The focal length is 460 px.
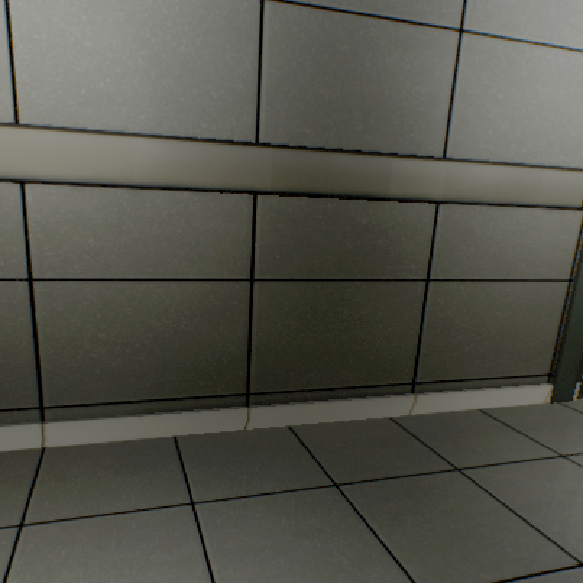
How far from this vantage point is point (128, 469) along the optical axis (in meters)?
1.55

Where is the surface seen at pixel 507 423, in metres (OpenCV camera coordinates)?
(0.99, 0.63, 2.22)

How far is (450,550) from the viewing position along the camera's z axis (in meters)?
1.29

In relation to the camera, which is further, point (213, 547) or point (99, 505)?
point (99, 505)

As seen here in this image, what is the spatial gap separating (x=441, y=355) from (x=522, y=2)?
1476mm

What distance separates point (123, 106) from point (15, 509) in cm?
135

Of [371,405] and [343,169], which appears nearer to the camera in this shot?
[343,169]

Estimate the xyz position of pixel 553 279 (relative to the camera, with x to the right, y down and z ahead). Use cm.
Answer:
(126, -4, 241)

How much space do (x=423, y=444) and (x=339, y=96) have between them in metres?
1.42

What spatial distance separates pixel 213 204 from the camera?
1758 mm

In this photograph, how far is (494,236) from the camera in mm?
2240

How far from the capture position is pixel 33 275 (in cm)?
157

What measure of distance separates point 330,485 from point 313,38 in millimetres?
1600

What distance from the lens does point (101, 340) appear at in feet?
5.52

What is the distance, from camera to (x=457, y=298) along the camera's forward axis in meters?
2.23

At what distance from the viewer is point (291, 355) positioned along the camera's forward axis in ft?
6.48

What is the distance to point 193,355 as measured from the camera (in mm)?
1821

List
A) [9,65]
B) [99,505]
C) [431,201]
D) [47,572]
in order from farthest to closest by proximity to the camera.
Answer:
[431,201]
[9,65]
[99,505]
[47,572]

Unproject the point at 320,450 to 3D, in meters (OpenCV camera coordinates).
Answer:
(0.11, 0.64, 1.81)

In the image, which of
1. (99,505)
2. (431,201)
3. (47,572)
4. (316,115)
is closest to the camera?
(47,572)

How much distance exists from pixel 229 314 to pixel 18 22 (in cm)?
118

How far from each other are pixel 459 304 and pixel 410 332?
0.27m

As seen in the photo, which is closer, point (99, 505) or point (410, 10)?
point (99, 505)
